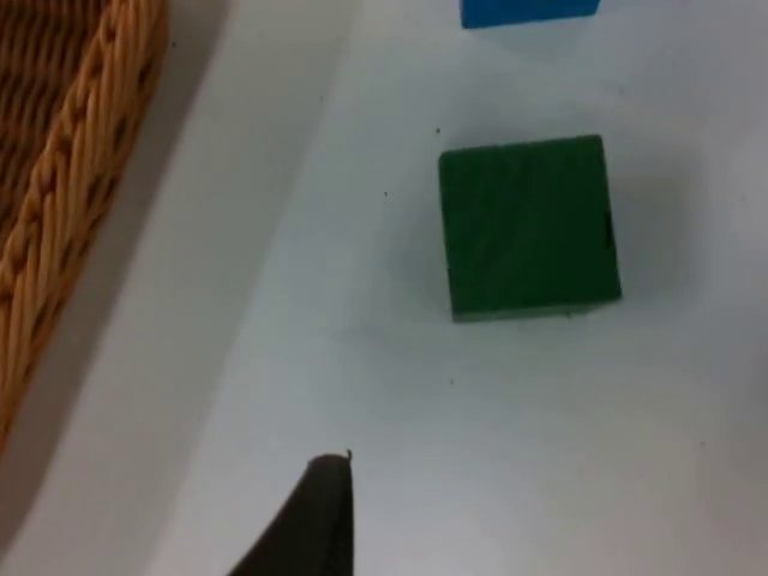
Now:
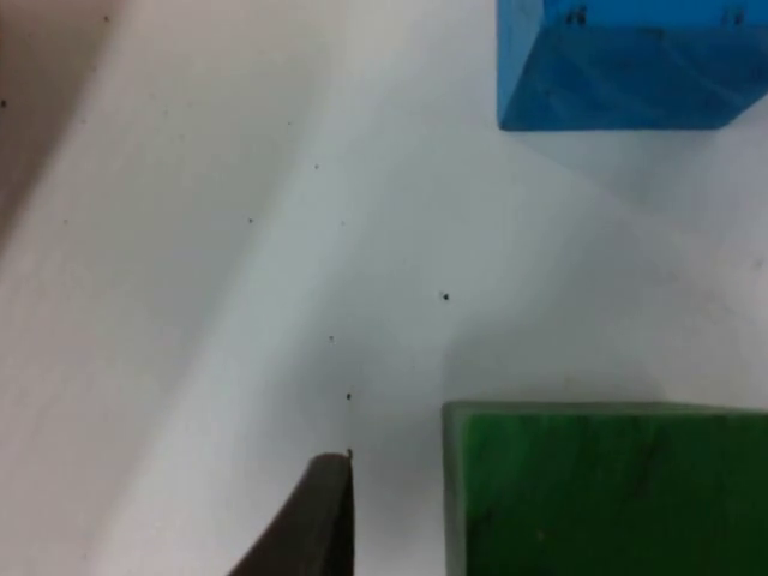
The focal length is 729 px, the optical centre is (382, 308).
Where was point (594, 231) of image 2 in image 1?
[525, 83]
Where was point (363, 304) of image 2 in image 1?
[391, 137]
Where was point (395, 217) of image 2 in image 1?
[407, 85]
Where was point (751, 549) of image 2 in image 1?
[579, 198]
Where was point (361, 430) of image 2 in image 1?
[395, 208]
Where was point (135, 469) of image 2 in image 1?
[269, 239]
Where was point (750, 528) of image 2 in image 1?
[578, 189]
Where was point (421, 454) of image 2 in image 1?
[430, 218]
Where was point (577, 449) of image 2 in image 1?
[494, 161]
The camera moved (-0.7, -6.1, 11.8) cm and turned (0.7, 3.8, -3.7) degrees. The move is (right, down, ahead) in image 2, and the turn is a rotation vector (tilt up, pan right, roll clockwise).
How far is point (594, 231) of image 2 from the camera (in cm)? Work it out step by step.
Match in image 1: (525, 83)
Lens distortion: small
Without the rotation = (525, 83) rotated by (-0.7, -3.8, 3.7) degrees = (489, 103)
Shift in y = 103 − 231 = -128 px
Pixels from centre = 103 − 308 = -205 px
Depth = (focal length × move down − pixels from centre × move ahead) / shift = (729 × (-6.1) − (-205) × 11.8) / (-128) = (-4446.9 − (-2419)) / (-128) = -2027.9 / (-128) = 15.8 cm
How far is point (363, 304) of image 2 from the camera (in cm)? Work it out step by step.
Match in image 1: (391, 137)
Lens distortion: small
Without the rotation = (391, 137) rotated by (-0.7, -3.8, 3.7) degrees = (353, 146)
Shift in y = 146 − 304 = -158 px
Pixels from centre = 146 − 308 = -162 px
Depth = (focal length × move down − pixels from centre × move ahead) / shift = (729 × (-6.1) − (-162) × 11.8) / (-158) = (-4446.9 − (-1911.6)) / (-158) = -2535.3 / (-158) = 16.0 cm
